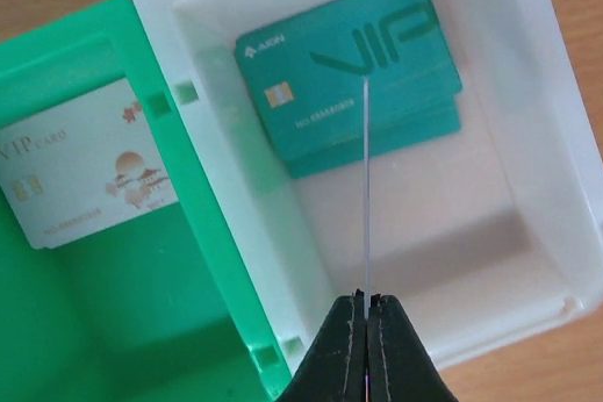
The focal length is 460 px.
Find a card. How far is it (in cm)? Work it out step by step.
Position in the image: (80, 171)
Edge pixels: (54, 107), (102, 229)
Span in the image = √((102 − 54)² + (229 − 107)²) = 131 px
Physical span ≈ 5.6 cm
Depth = focal length × physical span / span in the image = 460 × 5.6 / 131 = 19.7 cm
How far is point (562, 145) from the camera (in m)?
0.15
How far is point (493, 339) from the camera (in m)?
0.19
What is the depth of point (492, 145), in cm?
22.0
